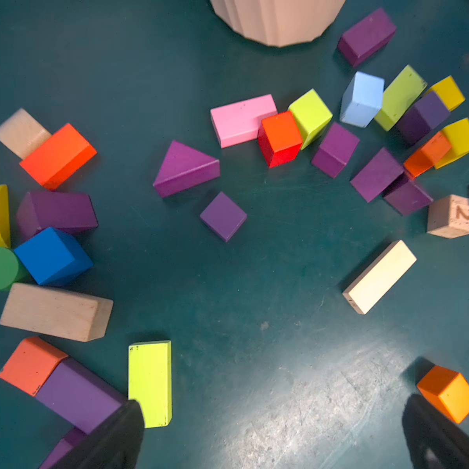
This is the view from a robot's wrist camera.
Suppose the image is cut in two down the middle and only the left piece is saved. Is the purple brick near (363, 40) in the saved piece? No.
If the photo were rotated 180 degrees, which side of the orange cube near (444, 388) would the purple brick near (363, 40) be on, right or left? Right.
Suppose the orange cube near (444, 388) leans over sideways onto the purple cube near (340, 142). Which side of the orange cube near (444, 388) should be propped, left or right, camera's view? Left.
